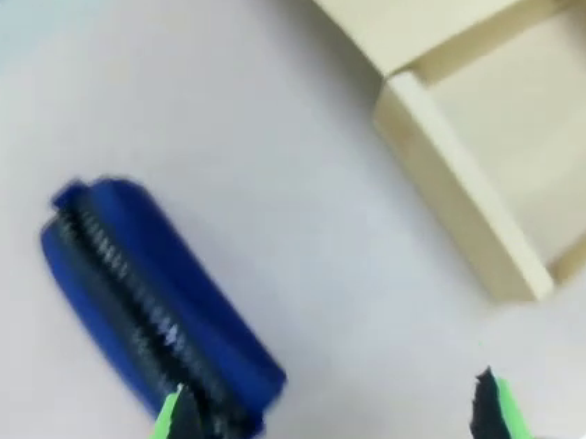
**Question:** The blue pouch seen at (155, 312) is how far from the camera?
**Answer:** It's roughly 28.3 centimetres from the lens.

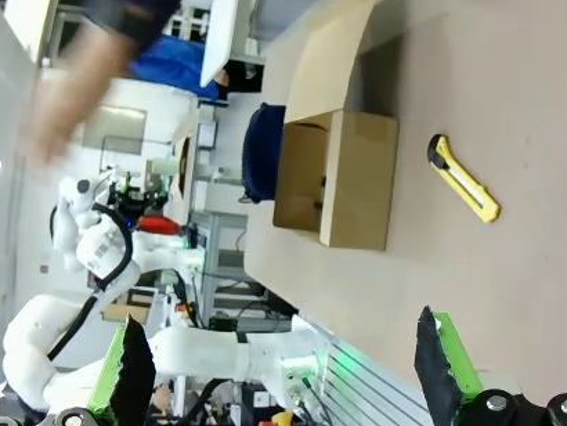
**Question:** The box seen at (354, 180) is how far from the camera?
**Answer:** It's roughly 65.2 centimetres from the lens.

